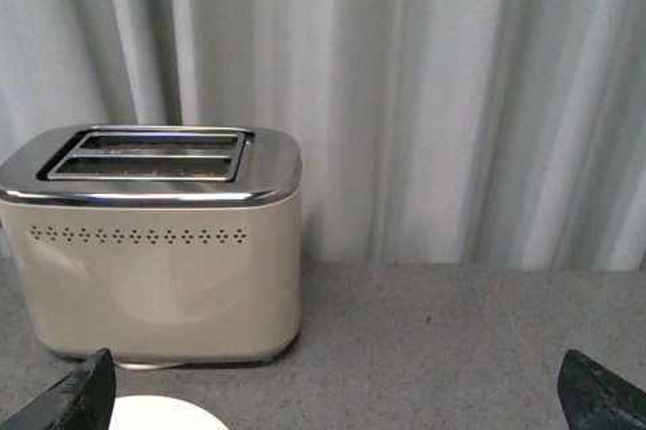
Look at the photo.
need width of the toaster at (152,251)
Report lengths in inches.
9.2 in
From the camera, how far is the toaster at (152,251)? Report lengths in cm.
42.4 cm
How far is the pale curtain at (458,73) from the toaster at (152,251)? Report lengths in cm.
35.5 cm
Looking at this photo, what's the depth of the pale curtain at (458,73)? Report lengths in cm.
54.8 cm
